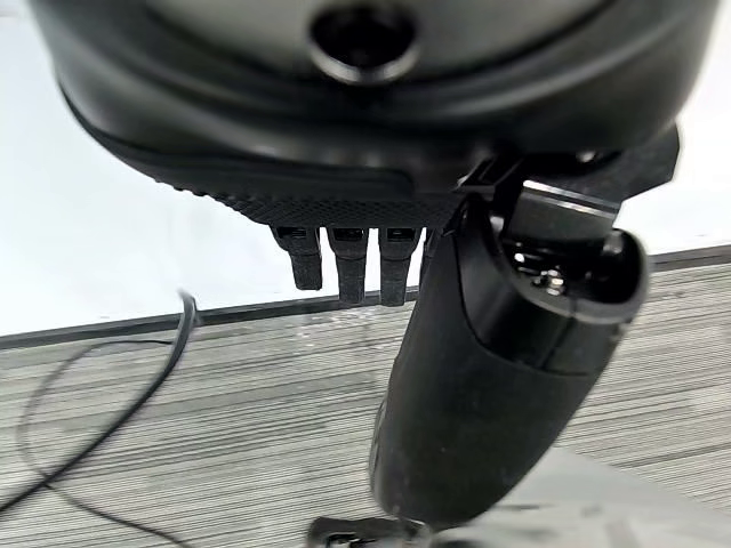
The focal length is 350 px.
How far from the camera would you say the surface at (217, 420) is in cm? Reply in plain English.
Answer:
From where the picture was taken, the surface at (217, 420) is about 52.3 centimeters away.
Where along the depth axis is the surface at (383, 507), counting from the camera in cm? Reply in plain English.
Answer:
From where the picture was taken, the surface at (383, 507) is about 9.2 centimeters away.
What's the as-the-crow-flies distance from the surface at (250, 420) to the surface at (283, 467) in cm? Reply in plain English.
Answer:
The vector from the surface at (250, 420) to the surface at (283, 467) has a length of 8.5 centimeters.
Pick the farther one: the surface at (149, 509) or the surface at (444, 352). Reply in plain English.
Answer:
Seen from the camera, of the surface at (149, 509) and the surface at (444, 352) the further one is the surface at (149, 509).
